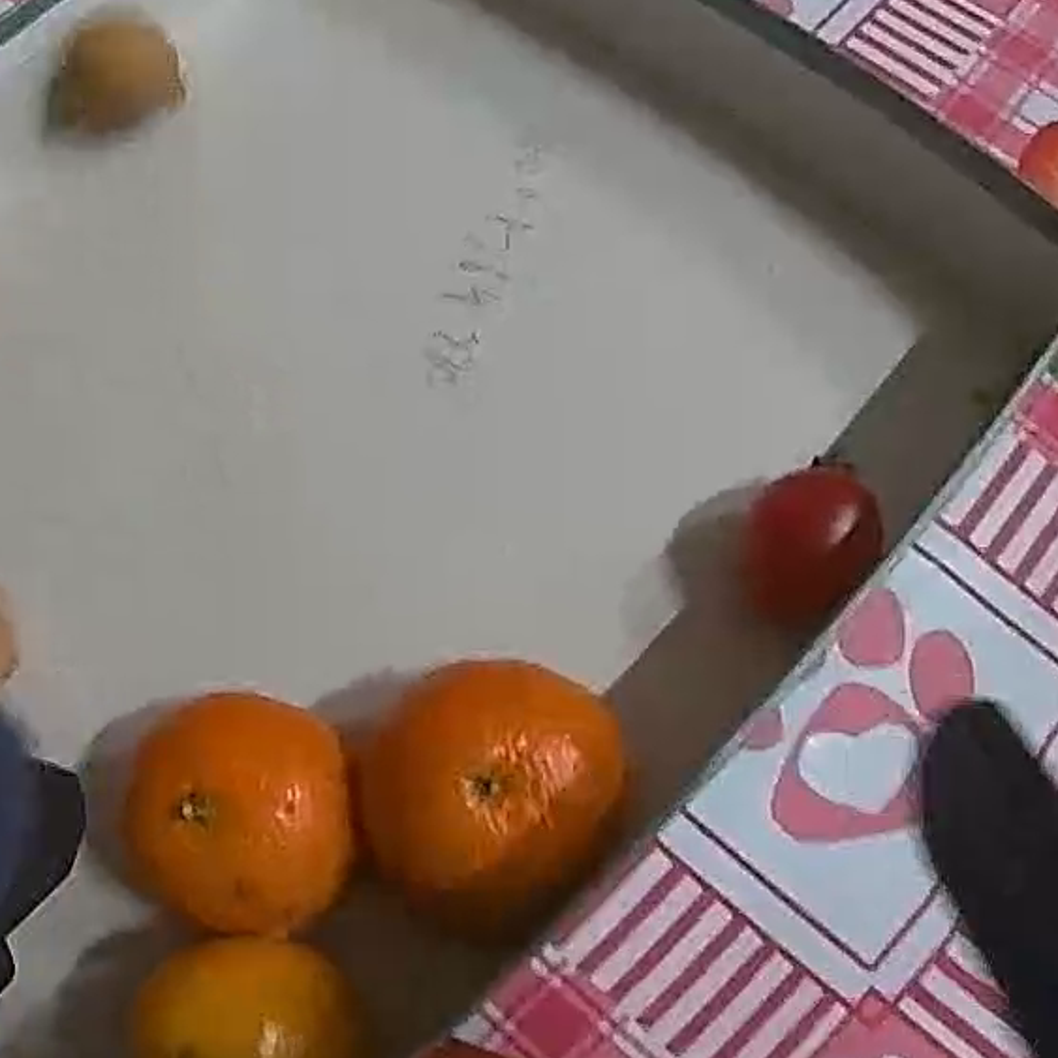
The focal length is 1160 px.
(1) Can I get the width of the red tomato at (816, 527)?
Solution: around 1.1 inches
(2) What's the distance from my viewpoint to the white tray?
Solution: around 8.9 inches
